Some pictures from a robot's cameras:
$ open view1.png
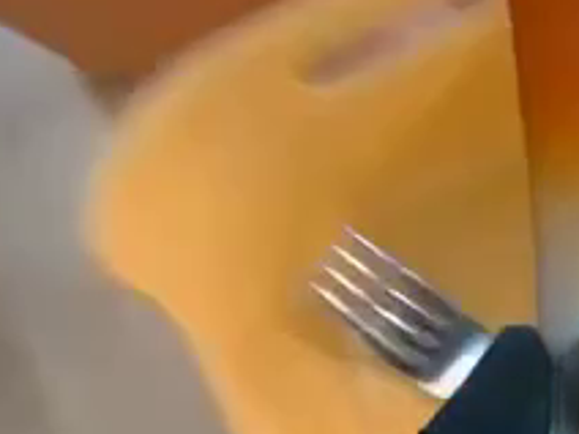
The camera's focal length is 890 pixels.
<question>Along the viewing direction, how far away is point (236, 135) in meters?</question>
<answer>0.182</answer>
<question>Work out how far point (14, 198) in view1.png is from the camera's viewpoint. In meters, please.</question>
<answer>0.272</answer>
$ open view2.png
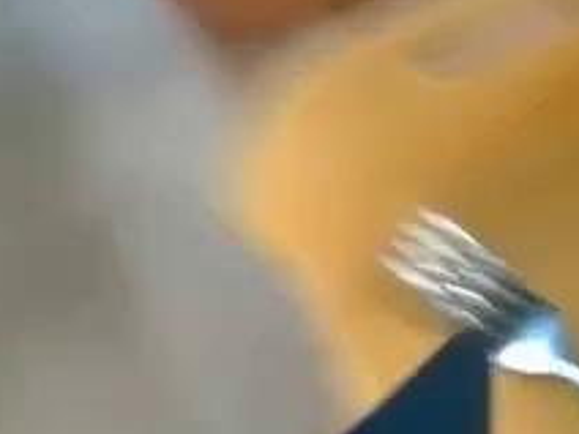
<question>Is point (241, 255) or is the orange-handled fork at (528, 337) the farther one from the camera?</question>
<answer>point (241, 255)</answer>
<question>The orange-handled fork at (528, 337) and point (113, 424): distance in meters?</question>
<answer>0.120</answer>
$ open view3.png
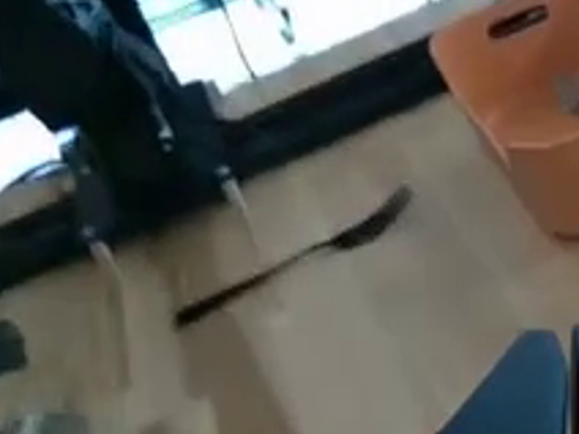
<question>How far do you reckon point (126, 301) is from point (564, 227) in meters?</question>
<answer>0.309</answer>
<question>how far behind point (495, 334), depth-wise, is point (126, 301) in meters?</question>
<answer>0.172</answer>
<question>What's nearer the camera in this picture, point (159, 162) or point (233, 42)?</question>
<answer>point (159, 162)</answer>
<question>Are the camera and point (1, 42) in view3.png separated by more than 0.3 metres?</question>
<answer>Yes.</answer>
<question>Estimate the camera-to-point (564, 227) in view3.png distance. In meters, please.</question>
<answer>0.503</answer>
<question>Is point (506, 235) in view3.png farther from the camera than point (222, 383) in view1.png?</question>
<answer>Yes.</answer>
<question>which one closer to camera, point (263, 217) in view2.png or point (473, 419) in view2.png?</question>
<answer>point (473, 419) in view2.png</answer>
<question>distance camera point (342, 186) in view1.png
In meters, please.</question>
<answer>0.208</answer>
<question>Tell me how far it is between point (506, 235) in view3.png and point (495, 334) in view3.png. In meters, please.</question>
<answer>0.085</answer>
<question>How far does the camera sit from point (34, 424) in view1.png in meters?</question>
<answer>0.249</answer>
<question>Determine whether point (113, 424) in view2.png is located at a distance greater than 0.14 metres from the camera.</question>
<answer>Yes.</answer>
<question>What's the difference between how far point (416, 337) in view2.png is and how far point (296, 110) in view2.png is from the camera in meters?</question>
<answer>0.046</answer>
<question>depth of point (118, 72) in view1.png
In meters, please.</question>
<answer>0.272</answer>
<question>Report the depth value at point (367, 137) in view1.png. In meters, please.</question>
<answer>0.200</answer>
